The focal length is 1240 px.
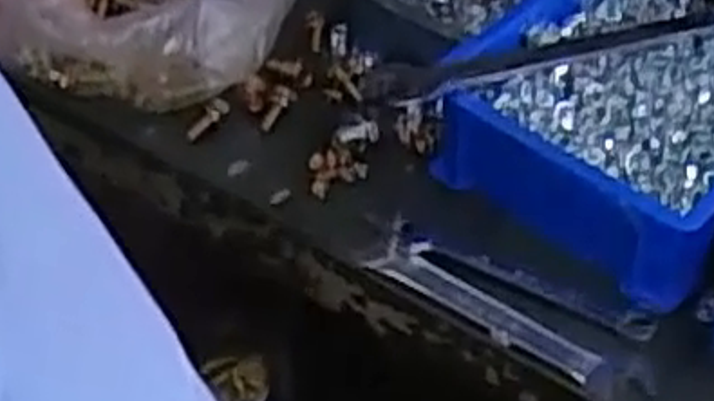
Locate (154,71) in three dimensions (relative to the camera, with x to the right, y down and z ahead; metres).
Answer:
(-0.094, -0.061, 0.605)

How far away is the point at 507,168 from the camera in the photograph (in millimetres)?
567

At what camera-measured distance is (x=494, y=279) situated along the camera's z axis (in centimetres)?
55.3

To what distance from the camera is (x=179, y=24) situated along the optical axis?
1.882ft

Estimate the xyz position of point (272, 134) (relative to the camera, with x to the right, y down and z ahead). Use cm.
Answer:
(-4.1, -3.2, 61.9)

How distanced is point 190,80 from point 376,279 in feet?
0.462

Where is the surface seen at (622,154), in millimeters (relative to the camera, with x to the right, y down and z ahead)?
(121, -21, 557)

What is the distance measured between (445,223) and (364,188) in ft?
0.144

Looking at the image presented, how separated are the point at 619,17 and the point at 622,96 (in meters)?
0.068

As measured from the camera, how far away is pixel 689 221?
1.659 ft

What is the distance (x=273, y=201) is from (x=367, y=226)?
1.94 inches

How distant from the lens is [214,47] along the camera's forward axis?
0.582m

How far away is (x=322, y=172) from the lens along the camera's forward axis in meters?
0.603

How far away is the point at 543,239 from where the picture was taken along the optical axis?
57.0cm

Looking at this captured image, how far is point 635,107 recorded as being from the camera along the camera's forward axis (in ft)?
1.888

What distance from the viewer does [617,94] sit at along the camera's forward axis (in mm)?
576

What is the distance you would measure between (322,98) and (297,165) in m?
0.043
